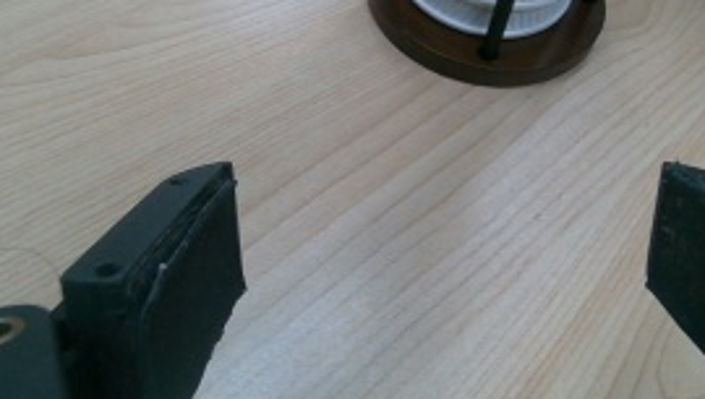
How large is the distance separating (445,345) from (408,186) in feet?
0.187

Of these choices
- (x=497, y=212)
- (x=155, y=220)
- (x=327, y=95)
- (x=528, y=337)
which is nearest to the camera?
(x=155, y=220)

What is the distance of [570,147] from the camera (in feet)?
0.708

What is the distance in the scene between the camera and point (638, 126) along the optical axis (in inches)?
8.81

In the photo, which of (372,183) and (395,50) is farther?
(395,50)

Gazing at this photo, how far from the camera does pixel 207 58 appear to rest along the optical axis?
22.6 cm

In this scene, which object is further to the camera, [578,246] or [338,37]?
[338,37]

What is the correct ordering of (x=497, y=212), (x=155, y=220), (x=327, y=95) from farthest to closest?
(x=327, y=95) → (x=497, y=212) → (x=155, y=220)

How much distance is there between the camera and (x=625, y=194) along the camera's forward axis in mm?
206

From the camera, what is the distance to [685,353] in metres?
0.178

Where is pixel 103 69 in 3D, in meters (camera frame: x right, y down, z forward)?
(-0.095, -0.050, 0.220)

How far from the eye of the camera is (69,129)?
205mm

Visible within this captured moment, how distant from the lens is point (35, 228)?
0.612 ft

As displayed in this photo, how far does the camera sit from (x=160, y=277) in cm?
7.3

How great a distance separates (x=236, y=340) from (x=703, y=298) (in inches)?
5.03

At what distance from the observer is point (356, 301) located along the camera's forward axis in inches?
7.11

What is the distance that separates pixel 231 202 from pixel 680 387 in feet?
0.507

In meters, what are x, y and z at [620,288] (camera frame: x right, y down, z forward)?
(0.090, 0.030, 0.187)

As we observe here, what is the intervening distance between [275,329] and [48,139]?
106 millimetres

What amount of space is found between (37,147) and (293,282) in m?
0.102

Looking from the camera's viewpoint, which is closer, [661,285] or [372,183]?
[661,285]

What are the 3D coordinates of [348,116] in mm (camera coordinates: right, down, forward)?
(-1, -32, 216)
